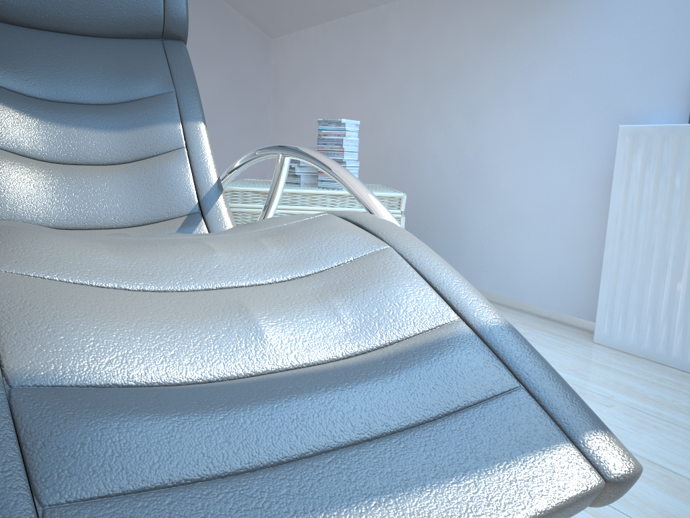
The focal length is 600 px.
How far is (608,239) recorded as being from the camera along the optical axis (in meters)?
2.17

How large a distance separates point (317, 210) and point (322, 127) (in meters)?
0.39

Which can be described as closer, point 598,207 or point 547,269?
point 598,207

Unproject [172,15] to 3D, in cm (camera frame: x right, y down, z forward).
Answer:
(-52, -74, 182)

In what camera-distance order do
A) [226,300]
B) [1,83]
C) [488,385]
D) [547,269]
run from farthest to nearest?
[547,269], [1,83], [226,300], [488,385]

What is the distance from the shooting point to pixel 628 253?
2.11m

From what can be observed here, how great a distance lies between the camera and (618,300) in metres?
2.15

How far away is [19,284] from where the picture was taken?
0.61m

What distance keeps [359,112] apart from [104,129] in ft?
7.41

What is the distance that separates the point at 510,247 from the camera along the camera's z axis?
107 inches

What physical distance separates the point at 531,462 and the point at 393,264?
351 millimetres

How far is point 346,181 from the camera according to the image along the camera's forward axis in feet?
3.86

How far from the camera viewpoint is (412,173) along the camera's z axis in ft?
10.7

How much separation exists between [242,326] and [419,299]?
0.24 m

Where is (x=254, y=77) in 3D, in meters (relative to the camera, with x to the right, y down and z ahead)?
(-0.69, -1.38, 4.54)

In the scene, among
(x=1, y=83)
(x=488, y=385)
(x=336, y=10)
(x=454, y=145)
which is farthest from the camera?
(x=336, y=10)

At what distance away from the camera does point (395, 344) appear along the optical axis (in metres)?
0.73

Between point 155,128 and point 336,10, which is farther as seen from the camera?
point 336,10

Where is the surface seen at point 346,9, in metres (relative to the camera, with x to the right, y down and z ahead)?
(0.01, -1.52, 3.64)

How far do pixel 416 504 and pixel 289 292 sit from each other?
33 cm

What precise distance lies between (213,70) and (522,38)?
251 centimetres

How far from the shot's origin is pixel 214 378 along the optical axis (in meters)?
0.61

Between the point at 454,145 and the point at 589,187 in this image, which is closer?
the point at 589,187
